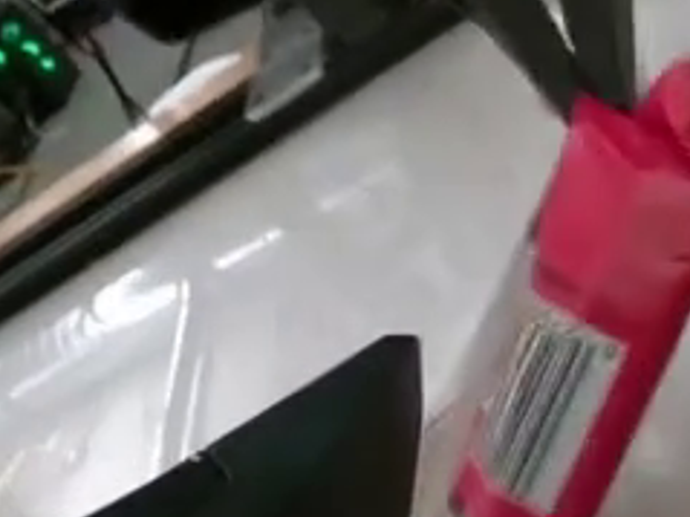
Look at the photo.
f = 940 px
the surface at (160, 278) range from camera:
492mm.
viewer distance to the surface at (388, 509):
94mm.
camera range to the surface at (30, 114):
5312mm.
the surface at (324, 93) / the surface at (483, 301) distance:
233mm.
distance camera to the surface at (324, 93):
508mm.
